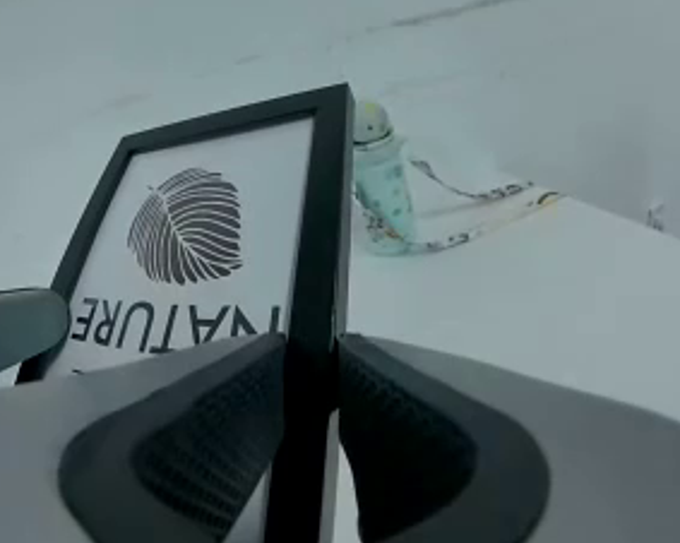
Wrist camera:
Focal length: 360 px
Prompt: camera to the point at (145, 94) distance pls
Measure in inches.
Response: The camera is 16.9 in from the point at (145, 94).

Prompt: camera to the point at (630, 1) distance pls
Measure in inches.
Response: The camera is 23.7 in from the point at (630, 1).

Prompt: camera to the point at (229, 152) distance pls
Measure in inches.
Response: The camera is 5.9 in from the point at (229, 152).

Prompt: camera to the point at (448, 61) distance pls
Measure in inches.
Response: The camera is 21.2 in from the point at (448, 61).

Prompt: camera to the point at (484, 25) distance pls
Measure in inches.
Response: The camera is 20.7 in from the point at (484, 25).

